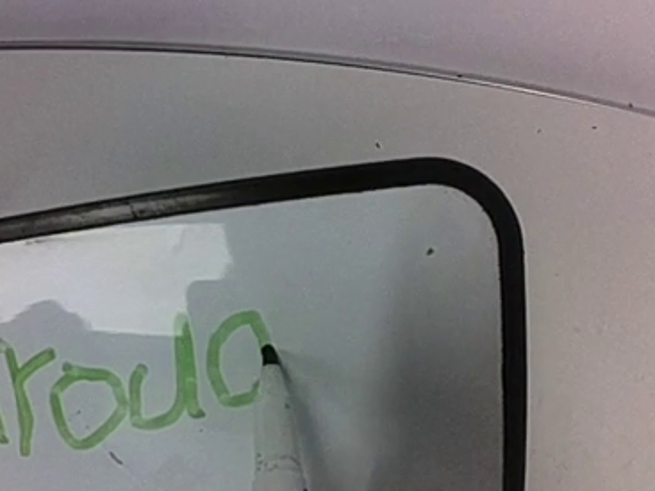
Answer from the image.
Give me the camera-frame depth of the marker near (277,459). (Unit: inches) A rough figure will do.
around 4 inches
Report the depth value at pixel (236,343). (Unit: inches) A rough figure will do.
around 5 inches
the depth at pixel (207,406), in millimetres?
around 135 millimetres
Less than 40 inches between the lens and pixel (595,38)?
yes
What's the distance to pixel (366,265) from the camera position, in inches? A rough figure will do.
around 5 inches
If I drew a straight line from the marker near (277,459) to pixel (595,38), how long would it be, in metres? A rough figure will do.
around 0.48 metres
